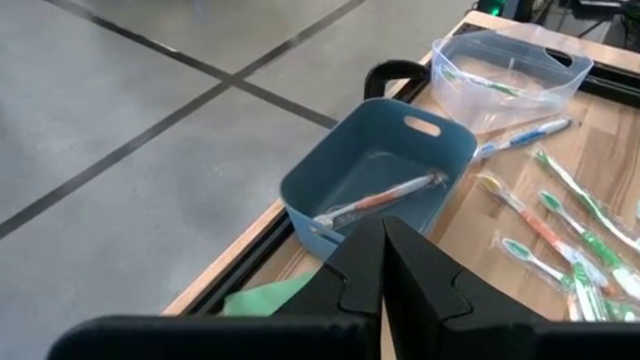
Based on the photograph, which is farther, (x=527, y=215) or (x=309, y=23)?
(x=309, y=23)

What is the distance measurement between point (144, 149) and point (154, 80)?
0.558 m

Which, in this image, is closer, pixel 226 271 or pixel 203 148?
pixel 226 271

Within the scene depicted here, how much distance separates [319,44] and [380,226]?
8.183 ft

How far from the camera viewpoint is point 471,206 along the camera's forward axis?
1.532ft

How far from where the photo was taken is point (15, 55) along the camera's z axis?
241.0cm

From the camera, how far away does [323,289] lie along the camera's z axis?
0.067m

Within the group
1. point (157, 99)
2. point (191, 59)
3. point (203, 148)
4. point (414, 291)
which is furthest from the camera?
point (191, 59)

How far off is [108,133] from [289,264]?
1.781m

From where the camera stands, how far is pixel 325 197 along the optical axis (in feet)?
1.528

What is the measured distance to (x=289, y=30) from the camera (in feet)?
8.432

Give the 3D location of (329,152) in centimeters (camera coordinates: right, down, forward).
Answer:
(1.1, -3.1, 45.0)

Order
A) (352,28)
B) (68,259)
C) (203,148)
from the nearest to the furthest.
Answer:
1. (68,259)
2. (203,148)
3. (352,28)

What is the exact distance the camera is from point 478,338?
0.154 ft

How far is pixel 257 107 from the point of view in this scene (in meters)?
2.020

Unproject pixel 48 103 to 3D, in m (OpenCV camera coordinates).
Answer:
(-1.350, -0.382, 2.082)

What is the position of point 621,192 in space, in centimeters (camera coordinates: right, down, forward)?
(36.9, 1.6, 47.1)

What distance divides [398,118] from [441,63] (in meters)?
0.141

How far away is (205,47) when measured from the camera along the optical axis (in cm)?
244.4

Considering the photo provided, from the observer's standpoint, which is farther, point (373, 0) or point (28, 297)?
point (373, 0)

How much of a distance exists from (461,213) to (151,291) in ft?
3.858

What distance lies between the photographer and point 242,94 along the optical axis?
209.2 centimetres

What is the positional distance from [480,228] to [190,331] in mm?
451
